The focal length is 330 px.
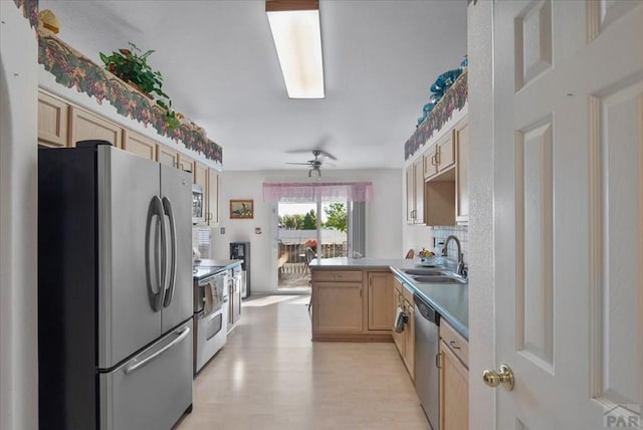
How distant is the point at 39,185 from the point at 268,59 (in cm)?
162

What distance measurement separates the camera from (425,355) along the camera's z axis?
2150mm

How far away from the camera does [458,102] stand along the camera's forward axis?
83.1 inches

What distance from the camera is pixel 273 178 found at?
654 centimetres

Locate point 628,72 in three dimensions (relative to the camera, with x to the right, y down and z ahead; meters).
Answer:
(0.51, -0.24, 0.56)

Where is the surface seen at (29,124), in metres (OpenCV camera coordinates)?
(-1.18, -0.37, 1.35)

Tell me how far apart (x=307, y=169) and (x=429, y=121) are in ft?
12.4

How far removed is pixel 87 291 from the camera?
1.47 meters

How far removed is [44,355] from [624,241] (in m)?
2.06

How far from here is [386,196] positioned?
6.45m

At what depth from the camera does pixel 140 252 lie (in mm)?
1696

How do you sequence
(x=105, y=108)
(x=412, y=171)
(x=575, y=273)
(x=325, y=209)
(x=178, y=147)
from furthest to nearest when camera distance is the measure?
(x=325, y=209)
(x=412, y=171)
(x=178, y=147)
(x=105, y=108)
(x=575, y=273)

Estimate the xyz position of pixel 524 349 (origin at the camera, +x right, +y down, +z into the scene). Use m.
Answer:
(0.51, 0.34, 0.85)

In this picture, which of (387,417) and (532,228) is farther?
(387,417)

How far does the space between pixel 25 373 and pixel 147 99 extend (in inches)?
72.5

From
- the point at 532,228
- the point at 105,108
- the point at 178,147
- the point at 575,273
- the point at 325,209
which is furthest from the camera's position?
the point at 325,209

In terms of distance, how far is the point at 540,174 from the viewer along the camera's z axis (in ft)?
2.59

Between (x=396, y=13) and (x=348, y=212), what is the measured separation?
15.5ft

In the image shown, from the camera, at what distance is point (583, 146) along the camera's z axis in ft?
2.13

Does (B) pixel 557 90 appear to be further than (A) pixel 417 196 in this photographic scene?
No

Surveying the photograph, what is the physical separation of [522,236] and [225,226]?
612 cm

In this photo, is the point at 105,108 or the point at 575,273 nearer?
the point at 575,273

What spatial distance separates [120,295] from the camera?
154cm
